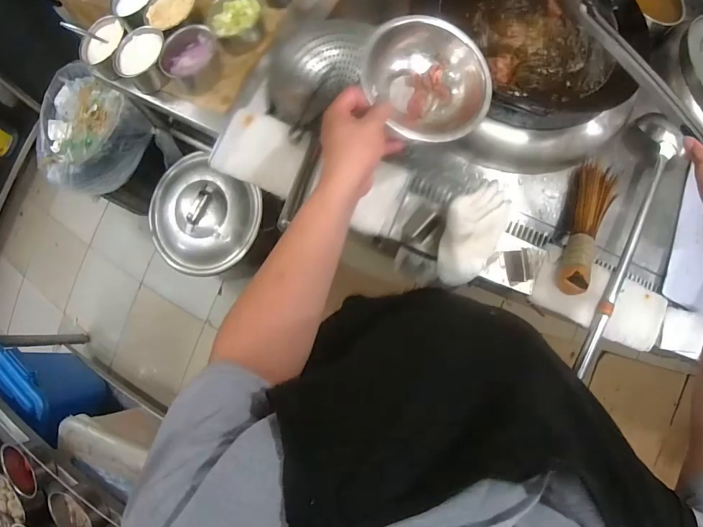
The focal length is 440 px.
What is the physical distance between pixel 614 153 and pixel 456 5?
42.5cm

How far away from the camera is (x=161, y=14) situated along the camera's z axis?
0.743m

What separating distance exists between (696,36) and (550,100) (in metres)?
0.445

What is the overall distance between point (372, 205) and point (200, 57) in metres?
0.452

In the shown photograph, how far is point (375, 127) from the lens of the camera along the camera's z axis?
1.505 feet

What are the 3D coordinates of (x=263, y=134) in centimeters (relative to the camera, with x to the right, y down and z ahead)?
(-15.2, -21.1, 71.3)

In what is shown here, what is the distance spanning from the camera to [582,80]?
2.036 ft

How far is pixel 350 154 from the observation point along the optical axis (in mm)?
448

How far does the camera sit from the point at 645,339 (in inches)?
26.12

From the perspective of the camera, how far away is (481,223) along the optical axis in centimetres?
63.1

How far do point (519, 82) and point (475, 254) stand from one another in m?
0.285

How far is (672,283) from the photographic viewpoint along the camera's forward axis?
719 mm

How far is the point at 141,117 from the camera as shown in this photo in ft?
3.458

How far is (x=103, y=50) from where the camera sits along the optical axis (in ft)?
2.419

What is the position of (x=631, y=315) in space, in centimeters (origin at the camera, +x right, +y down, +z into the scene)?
(49.0, 10.7, 66.9)

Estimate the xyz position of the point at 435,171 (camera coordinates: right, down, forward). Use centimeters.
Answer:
(15.2, -16.8, 78.5)
